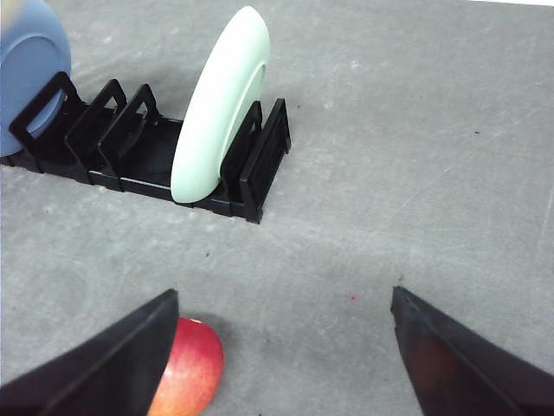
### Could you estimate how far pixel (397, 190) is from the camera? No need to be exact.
~44 cm

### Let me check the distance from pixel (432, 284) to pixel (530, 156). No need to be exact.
~20 cm

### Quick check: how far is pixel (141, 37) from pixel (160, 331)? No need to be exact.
~68 cm

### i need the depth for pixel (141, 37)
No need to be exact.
~67 cm

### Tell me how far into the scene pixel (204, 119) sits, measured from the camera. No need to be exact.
~30 cm

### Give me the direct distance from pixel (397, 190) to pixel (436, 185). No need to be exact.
~4 cm

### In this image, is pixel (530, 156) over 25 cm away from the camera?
Yes

